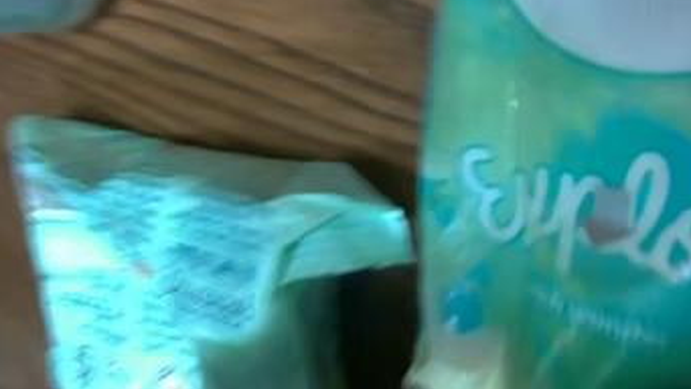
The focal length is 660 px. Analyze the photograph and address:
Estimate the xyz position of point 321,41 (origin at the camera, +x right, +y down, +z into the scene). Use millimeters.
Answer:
(-5, -29, 127)

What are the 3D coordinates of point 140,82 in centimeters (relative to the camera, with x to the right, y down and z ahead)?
(-5.0, -2.8, 16.0)

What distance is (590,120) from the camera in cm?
7.3

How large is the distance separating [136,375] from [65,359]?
0.099 ft

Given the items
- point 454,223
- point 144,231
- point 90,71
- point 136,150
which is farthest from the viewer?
point 90,71

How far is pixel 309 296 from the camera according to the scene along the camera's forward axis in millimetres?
109

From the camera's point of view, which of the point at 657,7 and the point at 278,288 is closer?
the point at 657,7

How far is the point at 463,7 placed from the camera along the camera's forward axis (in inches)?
3.26

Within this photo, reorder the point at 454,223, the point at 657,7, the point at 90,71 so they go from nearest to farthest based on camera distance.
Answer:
the point at 657,7 < the point at 454,223 < the point at 90,71

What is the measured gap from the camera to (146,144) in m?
0.14

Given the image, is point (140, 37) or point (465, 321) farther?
point (140, 37)

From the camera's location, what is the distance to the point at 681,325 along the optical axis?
2.76 inches

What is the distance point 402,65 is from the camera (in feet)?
0.39

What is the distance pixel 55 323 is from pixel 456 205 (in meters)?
0.13

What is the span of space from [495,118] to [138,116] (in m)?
0.11

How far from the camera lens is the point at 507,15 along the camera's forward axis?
78 mm

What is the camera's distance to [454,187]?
0.09 metres

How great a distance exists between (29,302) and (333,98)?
15.7 cm

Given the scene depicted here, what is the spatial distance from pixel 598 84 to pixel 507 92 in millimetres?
11

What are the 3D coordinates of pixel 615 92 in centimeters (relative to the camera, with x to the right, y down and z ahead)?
(2.8, -1.0, 7.0)

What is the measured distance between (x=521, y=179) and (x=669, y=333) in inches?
0.91

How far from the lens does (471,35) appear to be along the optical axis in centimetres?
8.3

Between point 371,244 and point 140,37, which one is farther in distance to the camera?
point 140,37
